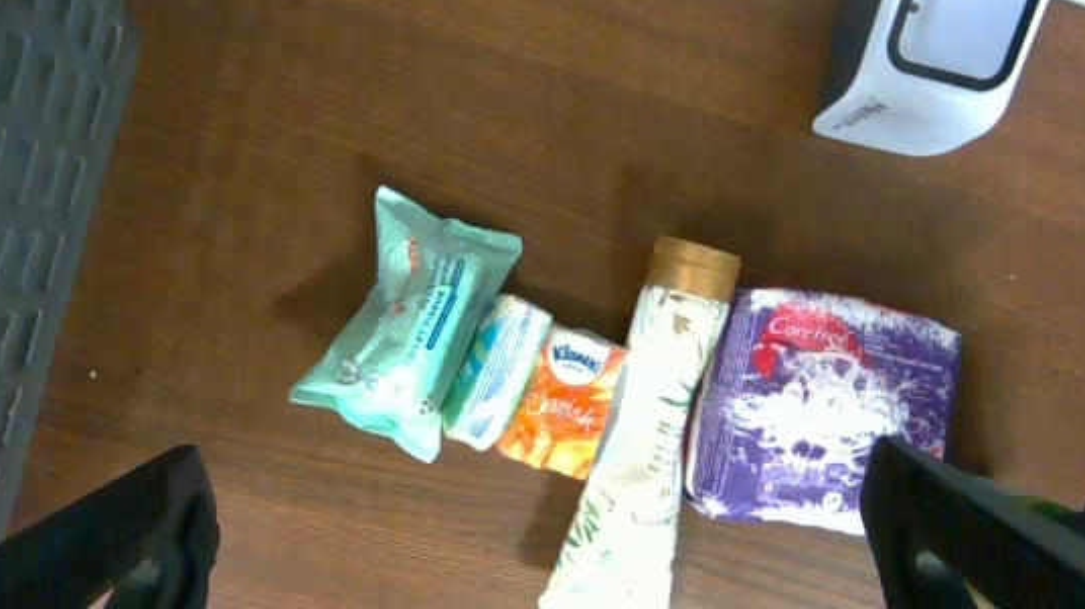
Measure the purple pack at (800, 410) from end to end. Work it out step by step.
Actual span ≈ 13.2 cm
Edge pixels: (701, 394), (945, 434)
Span in pixels = √((945 − 701)² + (434 − 394)²) = 247 px
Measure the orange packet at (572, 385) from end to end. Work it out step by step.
Actual span ≈ 7.6 cm
Edge pixels: (539, 469), (592, 335)
Span in pixels = √((592 − 539)² + (469 − 335)²) = 144 px
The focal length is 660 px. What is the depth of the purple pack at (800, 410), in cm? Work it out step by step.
Depth = focal length × actual span ÷ span in pixels = 660 × 13.2 ÷ 247 = 35.3 cm
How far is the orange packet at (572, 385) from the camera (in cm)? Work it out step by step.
Depth = focal length × actual span ÷ span in pixels = 660 × 7.6 ÷ 144 = 34.8 cm
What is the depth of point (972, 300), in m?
0.416
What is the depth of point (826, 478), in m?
0.333
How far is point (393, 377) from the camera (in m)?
0.321
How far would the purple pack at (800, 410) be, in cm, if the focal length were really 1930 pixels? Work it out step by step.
Depth = focal length × actual span ÷ span in pixels = 1930 × 13.2 ÷ 247 = 103.1 cm
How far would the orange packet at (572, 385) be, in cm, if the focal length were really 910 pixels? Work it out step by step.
Depth = focal length × actual span ÷ span in pixels = 910 × 7.6 ÷ 144 = 48.0 cm
